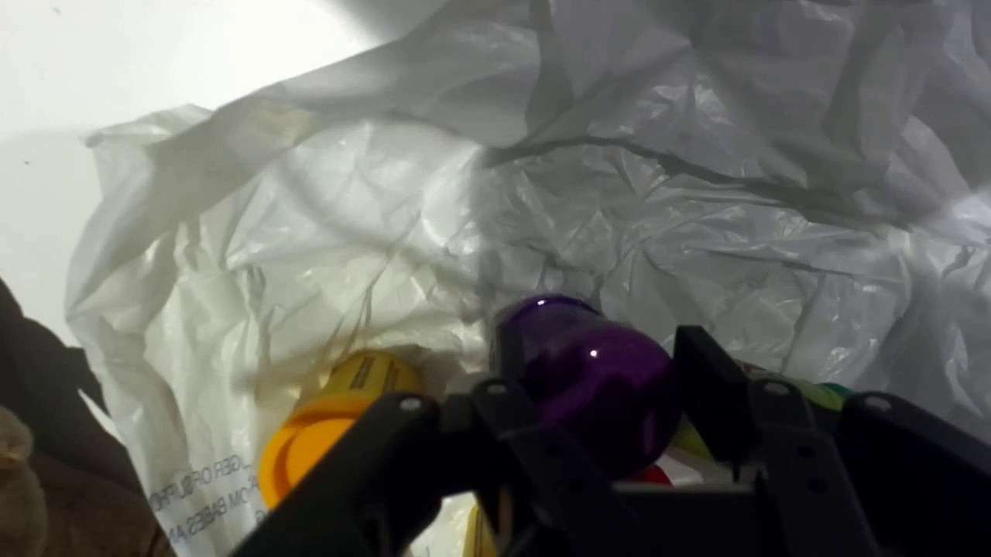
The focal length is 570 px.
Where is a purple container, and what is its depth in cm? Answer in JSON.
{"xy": [597, 380], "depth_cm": 15.0}
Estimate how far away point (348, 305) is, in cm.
19.7
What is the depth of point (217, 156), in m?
0.154
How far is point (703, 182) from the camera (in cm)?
19.5
